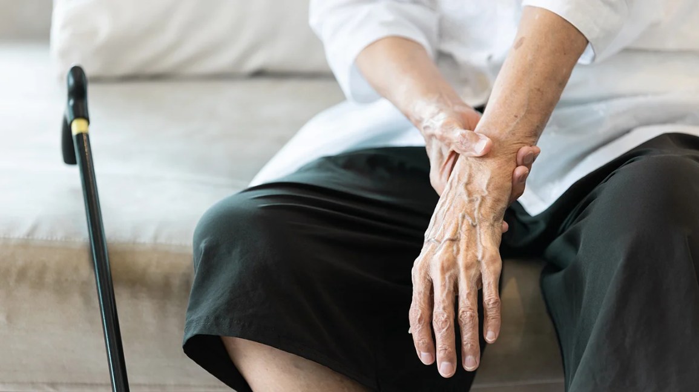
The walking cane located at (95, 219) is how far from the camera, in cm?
123.8 cm
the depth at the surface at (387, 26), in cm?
139.5 cm
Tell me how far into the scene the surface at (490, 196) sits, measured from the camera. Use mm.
1156 mm
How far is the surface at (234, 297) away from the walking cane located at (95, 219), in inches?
8.7 in
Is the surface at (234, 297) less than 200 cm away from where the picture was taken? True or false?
true
